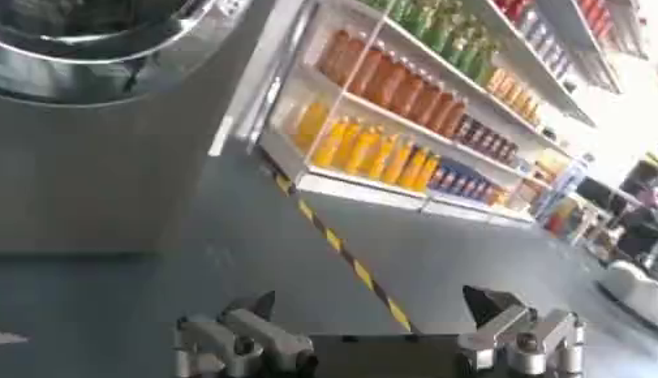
### Work out whether the surface at (314,168) or the surface at (51,299) is the more distant one. Return JSON.
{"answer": "surface at (314,168)"}

### what is distance of the surface at (559,93) to the camera
In metres, please. Return JSON.
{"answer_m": 2.76}

### From the camera, how far is the surface at (430,171) (metres)? Return JSON.
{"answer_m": 2.23}

### Range to the surface at (219,158) (metres)? Return JSON.
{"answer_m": 1.70}

